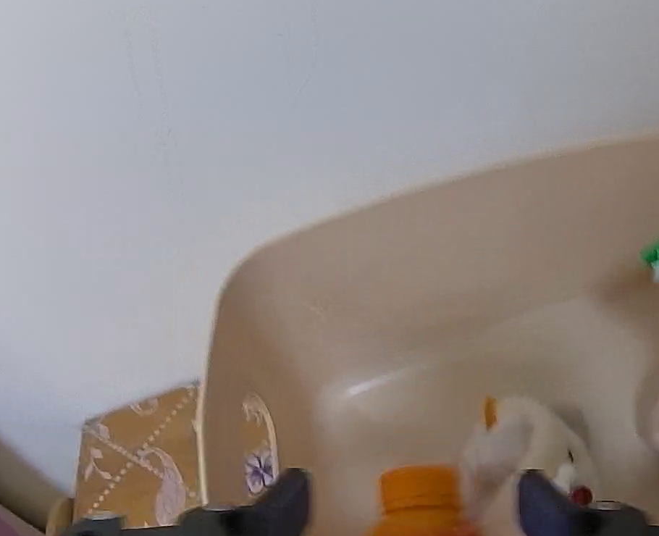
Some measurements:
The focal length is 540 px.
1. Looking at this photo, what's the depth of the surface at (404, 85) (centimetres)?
28 centimetres
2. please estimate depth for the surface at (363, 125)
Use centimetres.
30 centimetres
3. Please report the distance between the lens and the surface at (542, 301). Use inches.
12 inches
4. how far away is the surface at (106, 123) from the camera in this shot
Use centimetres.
28 centimetres
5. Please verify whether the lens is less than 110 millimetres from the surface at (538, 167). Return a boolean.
False
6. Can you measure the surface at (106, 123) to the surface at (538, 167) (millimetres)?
232 millimetres
